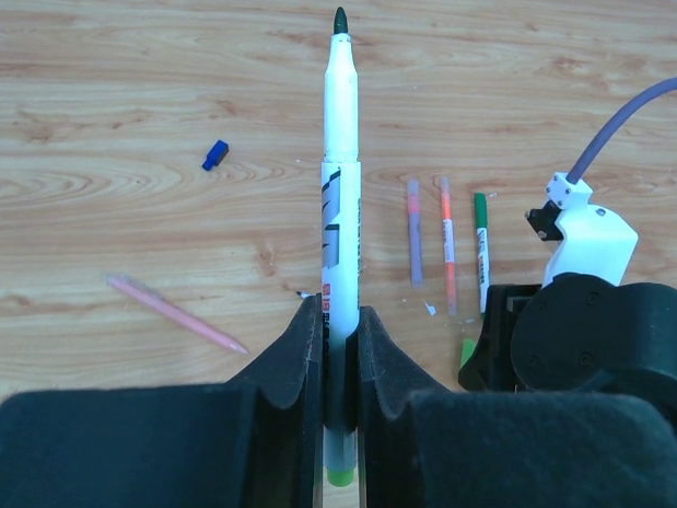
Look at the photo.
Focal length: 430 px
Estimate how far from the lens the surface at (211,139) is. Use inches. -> Estimated at 17.7 in.
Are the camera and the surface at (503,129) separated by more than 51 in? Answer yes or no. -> no
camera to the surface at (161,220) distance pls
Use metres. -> Approximately 0.411 m.
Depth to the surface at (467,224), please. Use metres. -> 0.464 m, roughly.
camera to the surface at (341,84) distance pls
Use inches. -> I'd estimate 3.9 in.
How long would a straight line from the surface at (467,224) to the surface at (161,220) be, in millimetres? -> It's about 315 mm.
